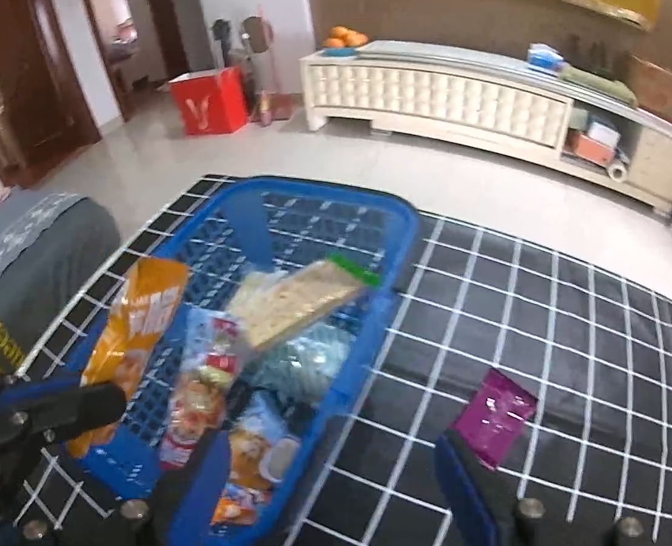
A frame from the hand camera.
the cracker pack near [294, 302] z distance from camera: 0.3 meters
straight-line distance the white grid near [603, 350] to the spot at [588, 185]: 1.4 meters
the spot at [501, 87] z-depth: 1.2 meters
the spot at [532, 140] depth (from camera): 1.3 meters
